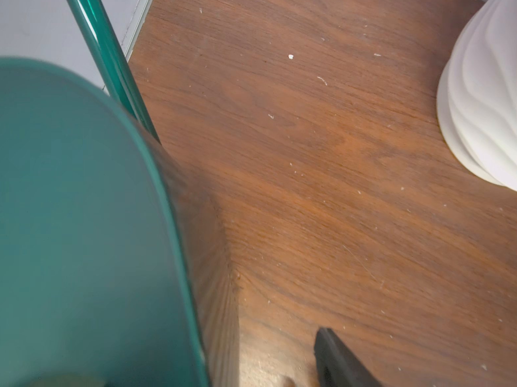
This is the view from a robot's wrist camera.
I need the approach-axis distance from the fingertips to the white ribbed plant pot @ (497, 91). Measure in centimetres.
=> 13.5 cm
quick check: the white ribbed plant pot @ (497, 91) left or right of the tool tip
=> right
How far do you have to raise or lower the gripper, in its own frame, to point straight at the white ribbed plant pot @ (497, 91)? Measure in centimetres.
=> up by 8.4 cm
